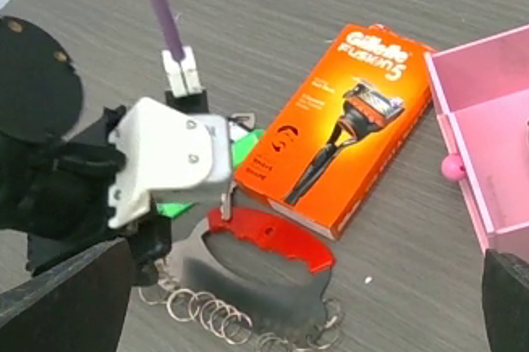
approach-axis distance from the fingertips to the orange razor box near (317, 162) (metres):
0.24
